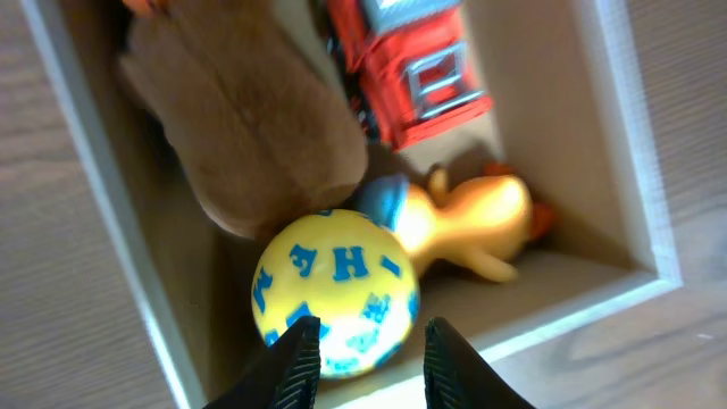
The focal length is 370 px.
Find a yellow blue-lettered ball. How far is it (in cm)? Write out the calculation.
Pixel: (334, 274)
Edges: (265, 250), (407, 333)
Apparent size = √((407 − 265)² + (333 − 250)²) = 164 px
Physical size ≈ 6.3 cm
Distance from the camera = focal length × physical size / apparent size = 370 × 6.3 / 164 = 14.2 cm
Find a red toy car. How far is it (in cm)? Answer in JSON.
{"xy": [398, 47], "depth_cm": 16.2}
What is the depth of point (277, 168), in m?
0.142
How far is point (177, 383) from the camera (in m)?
0.121
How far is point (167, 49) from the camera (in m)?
0.130
